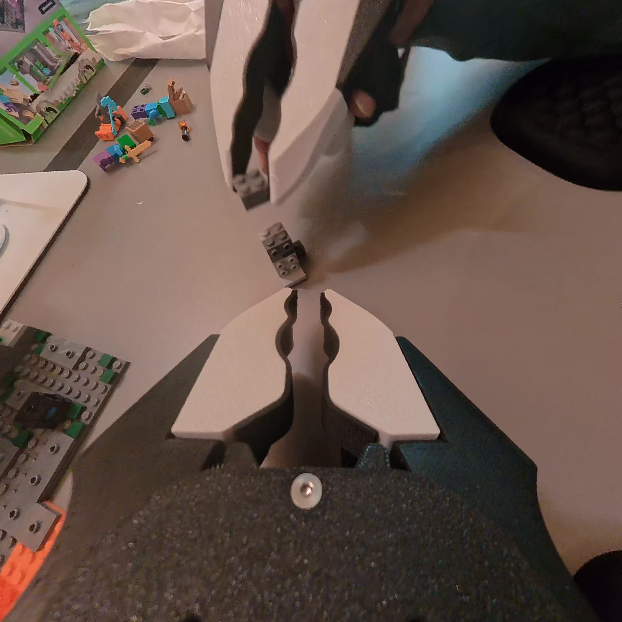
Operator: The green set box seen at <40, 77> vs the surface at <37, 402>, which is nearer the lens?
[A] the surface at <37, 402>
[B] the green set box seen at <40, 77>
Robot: A
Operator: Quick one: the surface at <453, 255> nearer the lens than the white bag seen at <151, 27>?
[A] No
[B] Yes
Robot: B
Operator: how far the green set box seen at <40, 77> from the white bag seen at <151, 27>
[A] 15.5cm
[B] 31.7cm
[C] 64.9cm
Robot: A
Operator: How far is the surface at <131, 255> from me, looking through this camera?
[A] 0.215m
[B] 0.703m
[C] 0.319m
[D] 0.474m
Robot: A
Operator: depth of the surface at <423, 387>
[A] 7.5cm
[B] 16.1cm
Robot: A
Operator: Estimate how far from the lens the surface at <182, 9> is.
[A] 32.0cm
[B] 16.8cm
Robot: A
